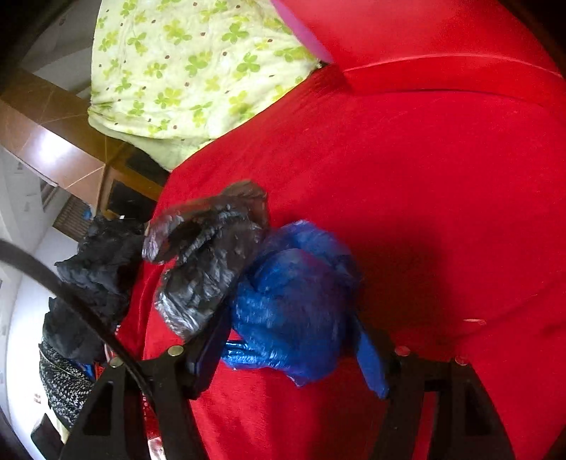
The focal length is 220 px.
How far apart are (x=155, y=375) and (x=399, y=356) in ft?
0.31

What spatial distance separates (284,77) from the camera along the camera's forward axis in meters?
0.54

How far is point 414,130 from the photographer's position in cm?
14.4

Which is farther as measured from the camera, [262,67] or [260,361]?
[262,67]

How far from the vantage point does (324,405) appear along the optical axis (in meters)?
0.11

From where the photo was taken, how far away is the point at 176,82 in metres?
0.61

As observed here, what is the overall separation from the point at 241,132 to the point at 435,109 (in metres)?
0.54

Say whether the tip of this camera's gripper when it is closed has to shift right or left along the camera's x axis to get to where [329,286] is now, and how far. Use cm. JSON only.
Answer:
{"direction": "right", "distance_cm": 2.0}

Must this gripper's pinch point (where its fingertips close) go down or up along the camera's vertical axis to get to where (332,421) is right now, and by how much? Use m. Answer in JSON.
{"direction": "down", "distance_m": 0.073}

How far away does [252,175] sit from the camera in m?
0.34

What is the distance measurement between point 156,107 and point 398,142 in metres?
1.01

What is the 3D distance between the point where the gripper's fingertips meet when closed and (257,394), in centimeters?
9.4

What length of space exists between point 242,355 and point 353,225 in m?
0.12

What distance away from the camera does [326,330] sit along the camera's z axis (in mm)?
94

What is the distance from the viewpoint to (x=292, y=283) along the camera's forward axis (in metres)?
0.10

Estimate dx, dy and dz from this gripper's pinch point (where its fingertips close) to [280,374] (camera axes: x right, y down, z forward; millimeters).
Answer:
(-5, 59, 19)

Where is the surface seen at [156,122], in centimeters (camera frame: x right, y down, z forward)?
(-54.9, -54.0, 68.9)

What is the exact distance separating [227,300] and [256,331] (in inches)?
0.90

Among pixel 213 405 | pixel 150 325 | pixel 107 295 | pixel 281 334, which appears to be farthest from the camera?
pixel 107 295

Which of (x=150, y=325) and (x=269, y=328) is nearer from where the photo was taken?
(x=269, y=328)

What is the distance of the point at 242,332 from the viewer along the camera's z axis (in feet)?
0.32

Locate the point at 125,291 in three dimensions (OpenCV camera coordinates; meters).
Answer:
(-0.573, 0.149, 0.613)

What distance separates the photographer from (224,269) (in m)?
0.10

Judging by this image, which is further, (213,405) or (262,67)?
(262,67)

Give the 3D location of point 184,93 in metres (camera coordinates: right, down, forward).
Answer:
(-0.413, -0.638, 0.649)

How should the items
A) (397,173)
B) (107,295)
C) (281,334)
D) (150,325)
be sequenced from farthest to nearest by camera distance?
1. (107,295)
2. (150,325)
3. (397,173)
4. (281,334)

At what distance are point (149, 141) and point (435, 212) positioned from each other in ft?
3.84
